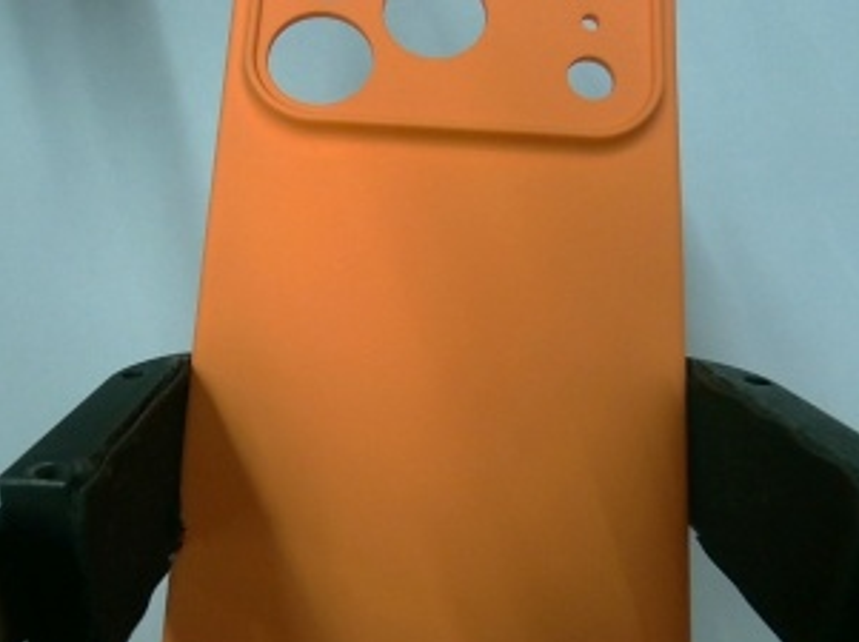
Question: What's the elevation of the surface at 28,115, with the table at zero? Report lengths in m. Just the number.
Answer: 0.000

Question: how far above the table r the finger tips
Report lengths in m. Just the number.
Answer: 0.048

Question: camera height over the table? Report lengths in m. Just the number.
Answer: 0.158

